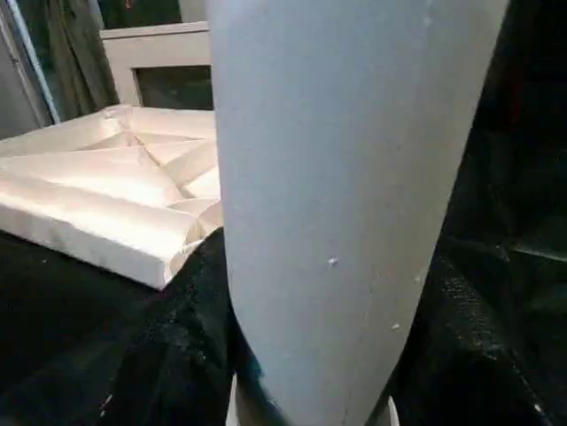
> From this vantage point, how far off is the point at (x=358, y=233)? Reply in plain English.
Its depth is about 5.2 centimetres.
